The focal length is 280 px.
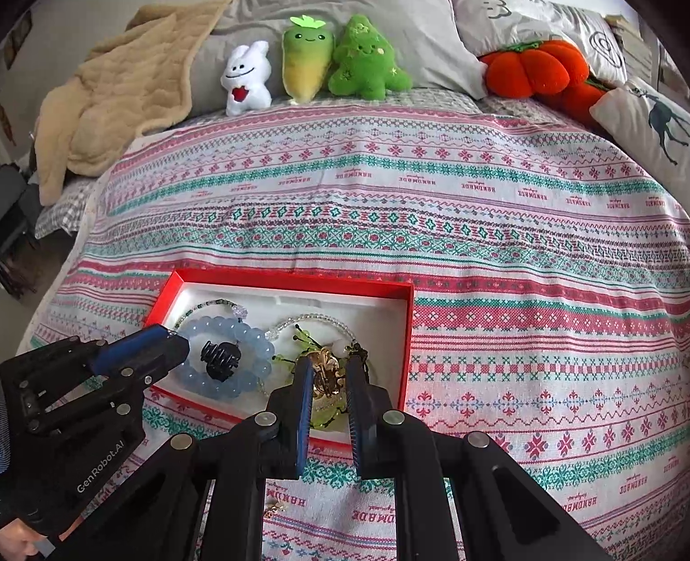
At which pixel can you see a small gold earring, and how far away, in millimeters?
(326, 374), 145 millimeters

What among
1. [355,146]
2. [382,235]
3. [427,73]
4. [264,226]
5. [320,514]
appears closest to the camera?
[320,514]

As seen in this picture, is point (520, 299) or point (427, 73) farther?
point (427, 73)

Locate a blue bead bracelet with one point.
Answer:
(249, 335)

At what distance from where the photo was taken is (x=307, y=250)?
0.241 metres

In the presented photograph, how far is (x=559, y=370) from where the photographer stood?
151mm

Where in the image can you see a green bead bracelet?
(301,340)

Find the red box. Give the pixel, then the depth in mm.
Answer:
(294, 279), 172 mm

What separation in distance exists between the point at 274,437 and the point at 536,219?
316 mm

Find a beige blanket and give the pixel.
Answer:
(114, 98)

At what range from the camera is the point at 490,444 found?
0.206 feet

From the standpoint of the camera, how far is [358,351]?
0.149 metres

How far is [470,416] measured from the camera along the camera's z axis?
0.496 ft

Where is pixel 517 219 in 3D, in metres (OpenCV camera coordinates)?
(0.185, -0.067, 0.251)

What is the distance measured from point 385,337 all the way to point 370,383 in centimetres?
2.7

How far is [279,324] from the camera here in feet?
0.563

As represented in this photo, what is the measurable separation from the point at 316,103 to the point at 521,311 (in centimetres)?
53.2

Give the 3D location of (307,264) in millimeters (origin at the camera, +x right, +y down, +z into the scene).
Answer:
(-32, -14, 236)

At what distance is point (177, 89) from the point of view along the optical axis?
507 mm

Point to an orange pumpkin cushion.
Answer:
(533, 67)

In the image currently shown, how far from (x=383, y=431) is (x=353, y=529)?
109mm

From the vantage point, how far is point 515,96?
47.4cm
